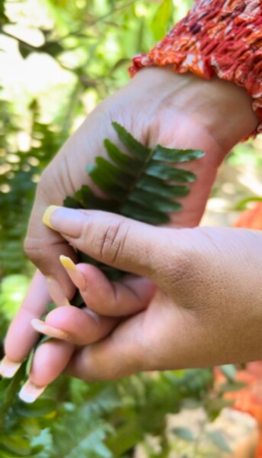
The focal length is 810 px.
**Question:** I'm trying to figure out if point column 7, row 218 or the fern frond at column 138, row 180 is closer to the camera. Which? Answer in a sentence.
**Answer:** In this photo, of point column 7, row 218 and the fern frond at column 138, row 180, the one closer to the camera is the fern frond at column 138, row 180.

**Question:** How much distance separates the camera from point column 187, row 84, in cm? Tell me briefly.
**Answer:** Measured from the camera, point column 187, row 84 is 43cm away.

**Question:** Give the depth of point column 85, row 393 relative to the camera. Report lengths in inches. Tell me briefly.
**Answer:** Measured from the camera, point column 85, row 393 is 22in away.

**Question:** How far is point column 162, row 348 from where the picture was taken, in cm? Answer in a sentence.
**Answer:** The camera sees point column 162, row 348 at a depth of 40cm.

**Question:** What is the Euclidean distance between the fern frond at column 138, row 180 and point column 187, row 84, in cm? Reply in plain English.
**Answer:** Straight-line distance, the fern frond at column 138, row 180 to point column 187, row 84: 6cm.

